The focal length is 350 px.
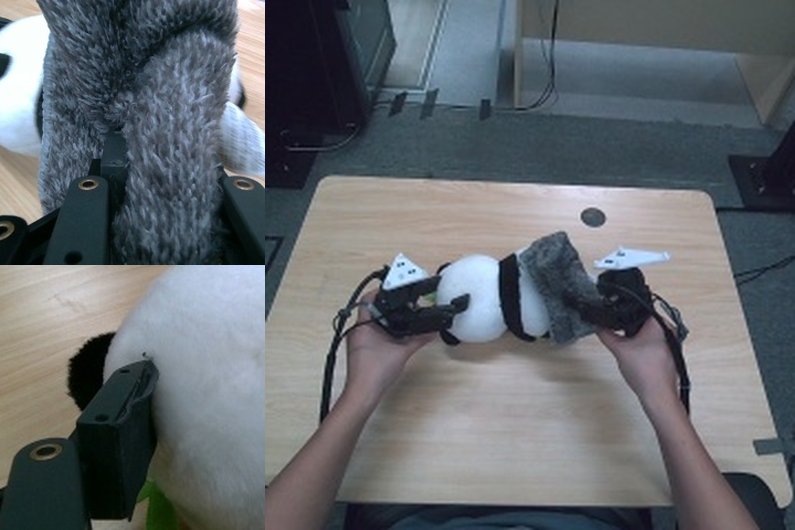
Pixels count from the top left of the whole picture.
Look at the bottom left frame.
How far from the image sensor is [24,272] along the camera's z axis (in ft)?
0.914

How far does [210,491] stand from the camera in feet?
0.291

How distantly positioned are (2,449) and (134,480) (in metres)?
0.124

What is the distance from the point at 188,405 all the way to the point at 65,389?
0.424 ft

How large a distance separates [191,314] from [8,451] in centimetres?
13.1

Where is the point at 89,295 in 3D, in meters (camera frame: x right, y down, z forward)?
(-0.029, -0.074, 0.260)

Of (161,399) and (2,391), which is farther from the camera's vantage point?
(2,391)

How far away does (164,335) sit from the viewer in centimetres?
9.6

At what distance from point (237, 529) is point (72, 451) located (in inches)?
1.88

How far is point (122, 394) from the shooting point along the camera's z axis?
0.083 meters

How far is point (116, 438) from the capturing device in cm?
7.2

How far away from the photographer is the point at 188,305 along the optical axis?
93 mm

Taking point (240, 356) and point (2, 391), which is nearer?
point (240, 356)

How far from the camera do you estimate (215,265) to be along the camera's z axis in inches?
3.75

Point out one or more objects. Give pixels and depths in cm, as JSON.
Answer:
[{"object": "green leaf", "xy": [162, 529], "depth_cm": 15.4}]

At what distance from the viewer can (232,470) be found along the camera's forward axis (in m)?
0.084

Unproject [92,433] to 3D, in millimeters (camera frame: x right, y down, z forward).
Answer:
(-7, 7, 73)

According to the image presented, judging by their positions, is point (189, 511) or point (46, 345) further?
point (46, 345)
